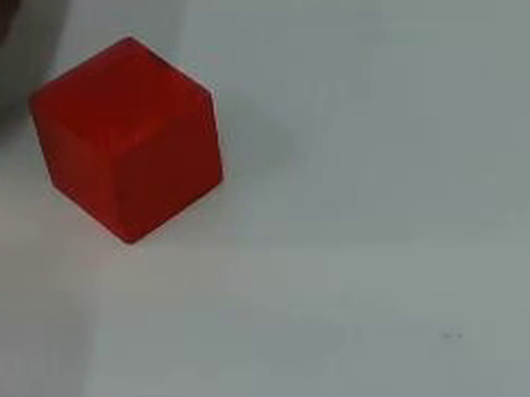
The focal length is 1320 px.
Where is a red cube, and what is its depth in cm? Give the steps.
Location: (125, 136)
Edge pixels: (87, 61), (176, 214)
Apparent size = sqrt((176 - 87)^2 + (214 - 61)^2) = 177 px
Actual size ≈ 6.7 cm
Depth = focal length * actual size / apparent size = 1320 * 6.7 / 177 = 50.0 cm
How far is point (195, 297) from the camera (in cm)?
50.0
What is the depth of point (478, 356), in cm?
48.1
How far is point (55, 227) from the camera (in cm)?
52.3
